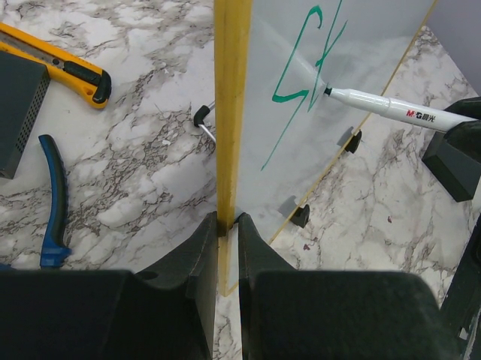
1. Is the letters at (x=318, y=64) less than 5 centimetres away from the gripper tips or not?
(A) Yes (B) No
(B) No
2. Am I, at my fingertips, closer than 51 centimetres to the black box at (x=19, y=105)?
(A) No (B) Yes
(B) Yes
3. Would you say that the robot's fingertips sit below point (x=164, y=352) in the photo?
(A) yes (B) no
(B) no
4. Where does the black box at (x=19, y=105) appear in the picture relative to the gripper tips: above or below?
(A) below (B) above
(B) above
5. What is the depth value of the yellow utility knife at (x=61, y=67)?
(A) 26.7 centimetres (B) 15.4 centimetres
(A) 26.7 centimetres
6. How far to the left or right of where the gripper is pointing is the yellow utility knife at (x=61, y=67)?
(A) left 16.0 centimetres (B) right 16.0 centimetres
(A) left 16.0 centimetres
